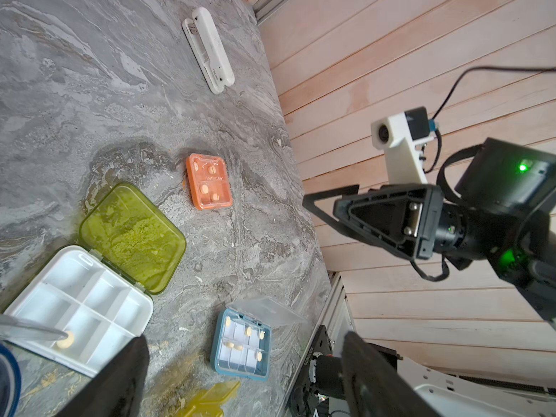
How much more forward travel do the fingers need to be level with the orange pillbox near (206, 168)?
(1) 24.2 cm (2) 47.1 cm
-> 1
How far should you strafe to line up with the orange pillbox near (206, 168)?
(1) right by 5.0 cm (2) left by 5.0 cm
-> 2
